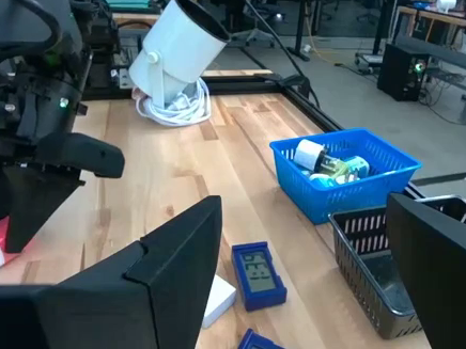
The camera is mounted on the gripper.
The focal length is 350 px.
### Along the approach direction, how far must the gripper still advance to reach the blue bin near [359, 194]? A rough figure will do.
Roughly 25 centimeters

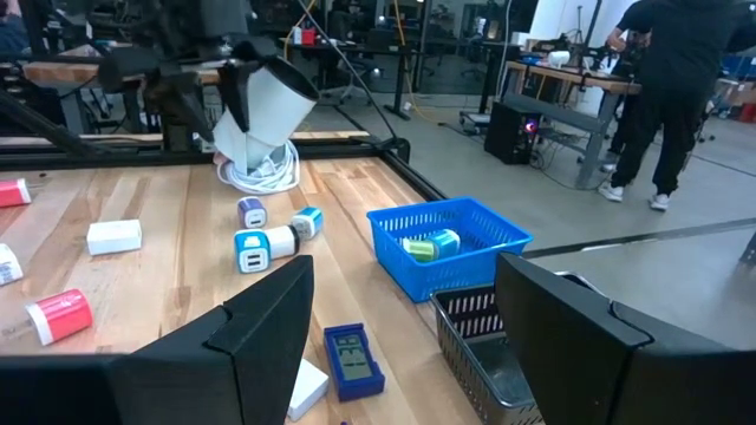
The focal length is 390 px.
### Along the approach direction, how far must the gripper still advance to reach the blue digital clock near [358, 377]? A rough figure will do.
Roughly 13 centimeters

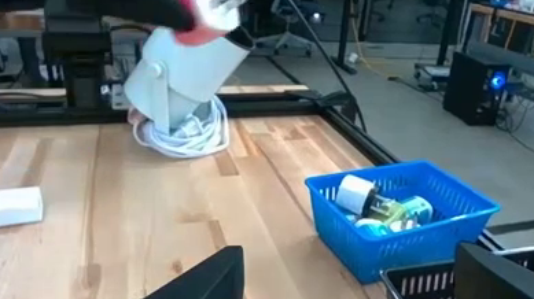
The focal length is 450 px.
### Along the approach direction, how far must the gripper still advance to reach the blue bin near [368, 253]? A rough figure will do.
Roughly 23 centimeters

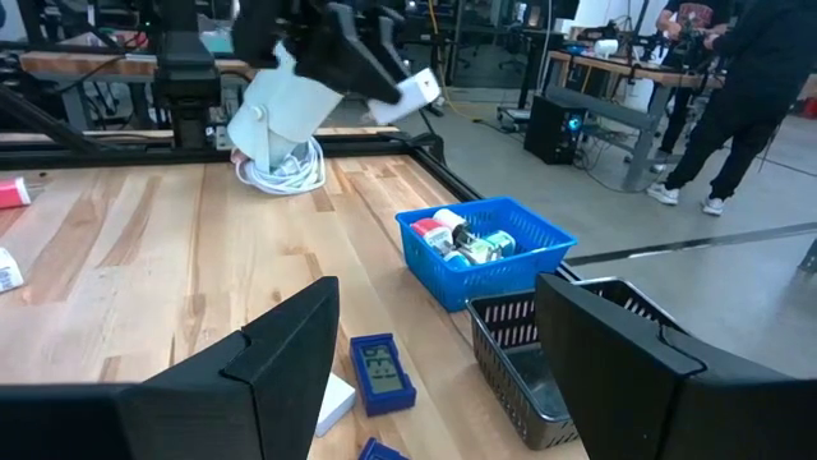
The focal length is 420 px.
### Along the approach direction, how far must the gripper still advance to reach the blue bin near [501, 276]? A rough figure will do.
Roughly 25 centimeters

